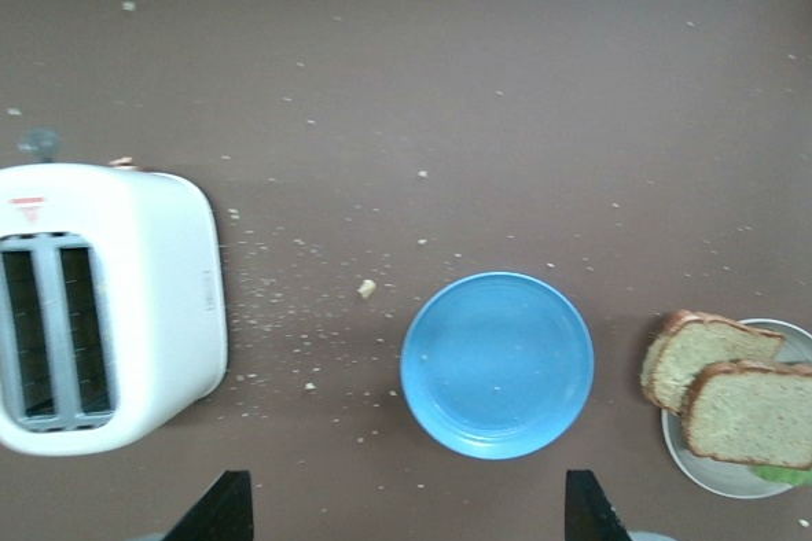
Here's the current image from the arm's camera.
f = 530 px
**Question:** teleop check: sideways distance from claw to the toaster?
**Answer:** 23.1 centimeters left.

**Question:** How far ahead, along the approach direction, is the toaster from the gripper fingers?
**Answer:** 22.5 centimeters along the approach axis.

**Question:** Tool frame: the toaster's up/down offset from the tool axis?
**Answer:** Approximately 1.6 centimeters up.

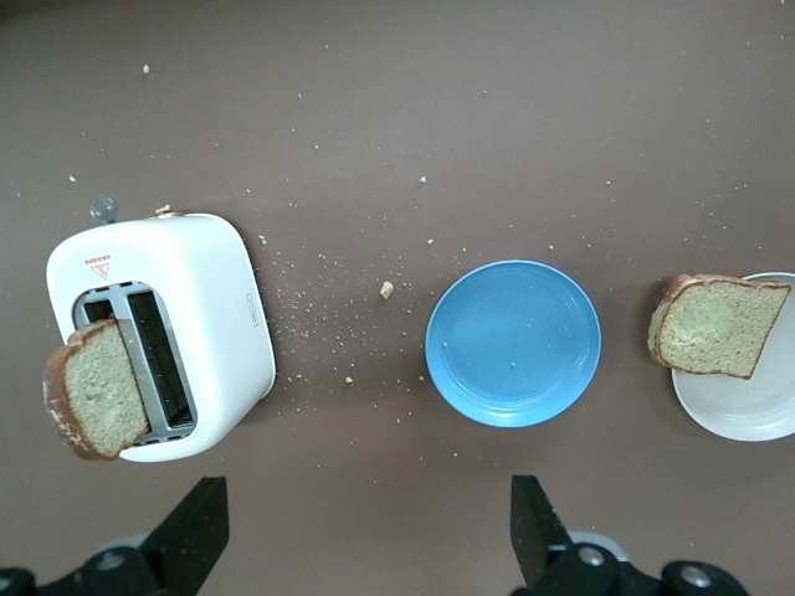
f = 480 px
**Question:** teleop check: sideways distance from claw to the toaster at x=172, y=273?
**Answer:** 18.7 centimeters left.

**Question:** How far ahead, along the approach direction, is the toaster from the gripper fingers?
**Answer:** 25.3 centimeters along the approach axis.

**Question:** Tool frame: the toaster's up/down offset from the tool axis?
**Answer:** Approximately 6.6 centimeters up.

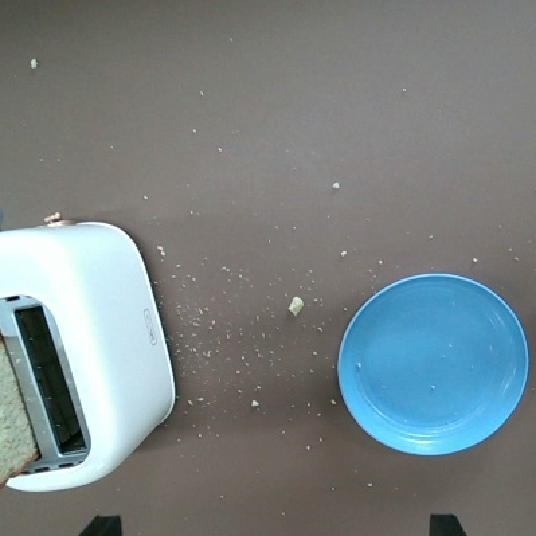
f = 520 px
**Question:** teleop check: sideways distance from claw to the toaster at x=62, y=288?
**Answer:** 18.5 centimeters left.

**Question:** How far ahead, along the approach direction, is the toaster from the gripper fingers?
**Answer:** 25.0 centimeters along the approach axis.

**Question:** Tool frame: the toaster's up/down offset from the tool axis?
**Answer:** Approximately 7.2 centimeters up.

